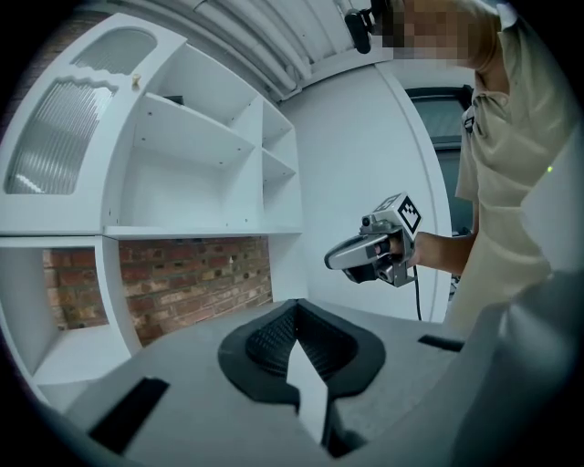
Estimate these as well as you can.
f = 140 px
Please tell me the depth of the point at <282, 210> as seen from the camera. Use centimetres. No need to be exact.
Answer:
75
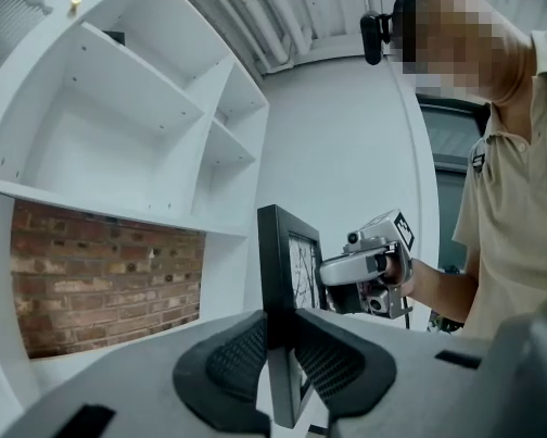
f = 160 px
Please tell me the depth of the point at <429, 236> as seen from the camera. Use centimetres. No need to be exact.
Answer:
62
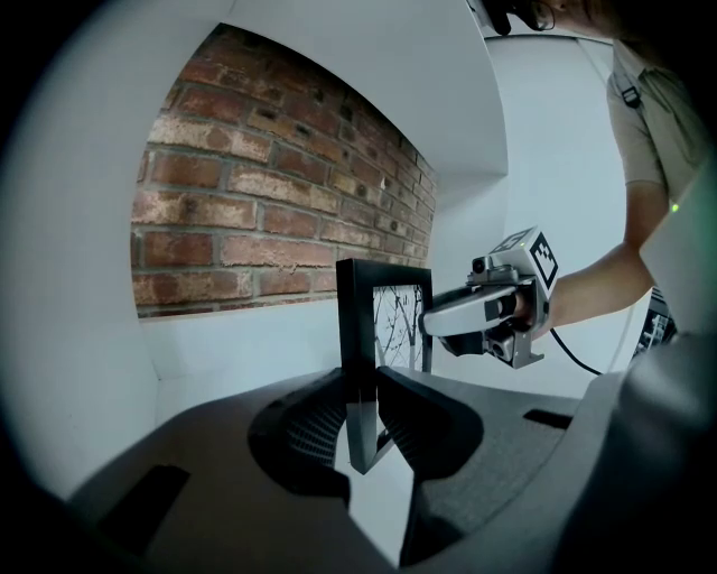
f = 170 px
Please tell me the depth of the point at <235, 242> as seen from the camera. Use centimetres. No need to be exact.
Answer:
24
